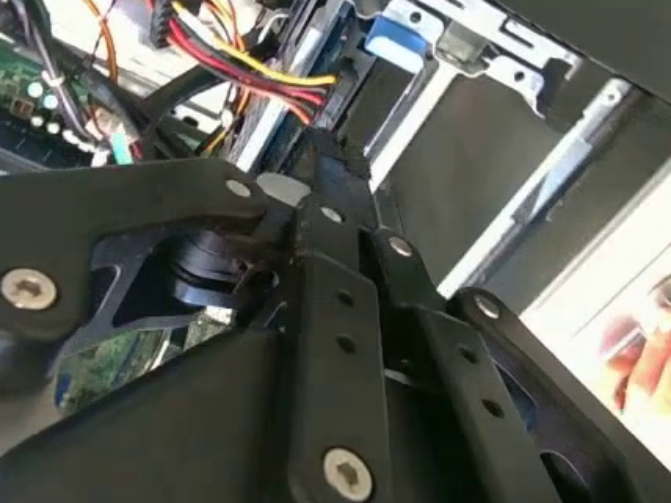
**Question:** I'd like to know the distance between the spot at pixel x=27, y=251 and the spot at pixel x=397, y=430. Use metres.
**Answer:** 0.052

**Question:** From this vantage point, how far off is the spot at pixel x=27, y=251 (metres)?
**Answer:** 0.073

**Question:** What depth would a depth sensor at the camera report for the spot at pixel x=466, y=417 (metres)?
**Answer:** 0.083

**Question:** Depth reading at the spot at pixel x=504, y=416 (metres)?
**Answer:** 0.087

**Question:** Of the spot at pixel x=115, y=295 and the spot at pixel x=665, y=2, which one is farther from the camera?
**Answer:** spot at pixel x=665, y=2

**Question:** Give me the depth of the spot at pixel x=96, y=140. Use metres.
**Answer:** 0.289

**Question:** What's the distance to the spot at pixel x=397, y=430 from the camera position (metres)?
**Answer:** 0.085

